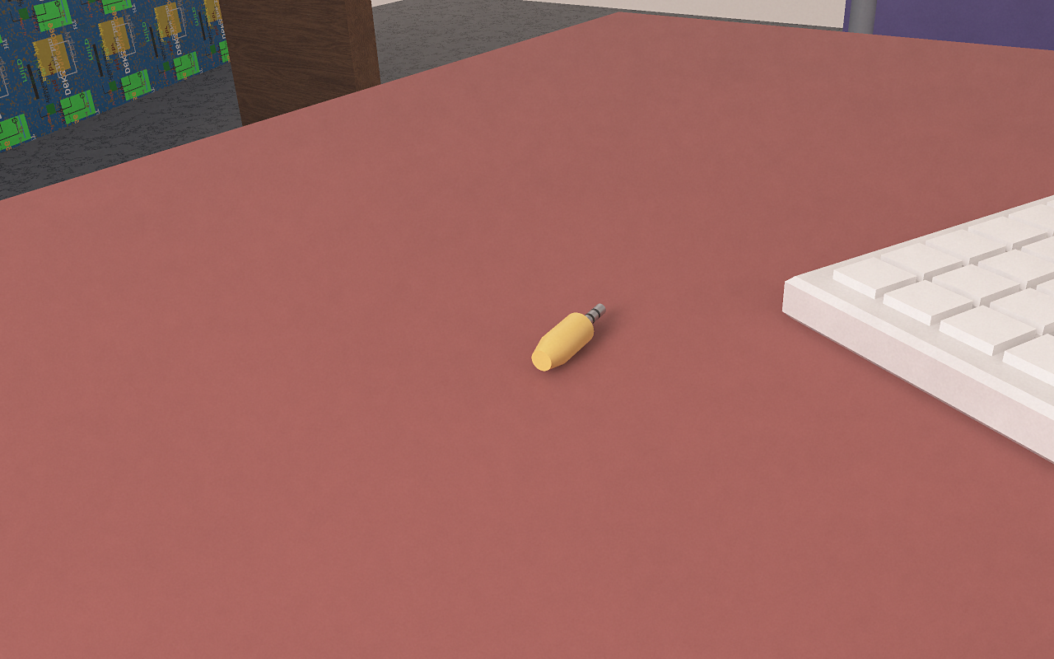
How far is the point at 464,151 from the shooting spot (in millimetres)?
446

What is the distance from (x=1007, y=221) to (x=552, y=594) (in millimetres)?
205

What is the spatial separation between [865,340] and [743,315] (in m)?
0.041

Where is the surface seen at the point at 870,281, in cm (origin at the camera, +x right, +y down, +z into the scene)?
(9.7, -1.4, 26.9)

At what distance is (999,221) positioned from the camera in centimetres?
30.2

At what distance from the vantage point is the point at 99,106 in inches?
142.02

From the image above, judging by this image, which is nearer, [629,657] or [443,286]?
[629,657]

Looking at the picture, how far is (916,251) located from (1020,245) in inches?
1.34

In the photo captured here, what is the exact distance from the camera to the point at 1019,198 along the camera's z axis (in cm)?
36.4

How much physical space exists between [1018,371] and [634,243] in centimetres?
14.5

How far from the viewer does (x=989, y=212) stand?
353 millimetres

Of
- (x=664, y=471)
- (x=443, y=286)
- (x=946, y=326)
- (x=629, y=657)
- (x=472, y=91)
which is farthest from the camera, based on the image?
(x=472, y=91)

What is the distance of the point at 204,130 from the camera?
334.1 centimetres

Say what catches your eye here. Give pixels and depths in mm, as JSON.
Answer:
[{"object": "plug", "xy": [566, 338], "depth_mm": 264}]

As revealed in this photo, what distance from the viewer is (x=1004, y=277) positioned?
271mm

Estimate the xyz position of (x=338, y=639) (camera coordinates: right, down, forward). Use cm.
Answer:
(-3.6, 5.9, 18.2)

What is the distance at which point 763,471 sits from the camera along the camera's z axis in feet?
0.727

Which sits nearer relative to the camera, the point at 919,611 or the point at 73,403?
the point at 919,611
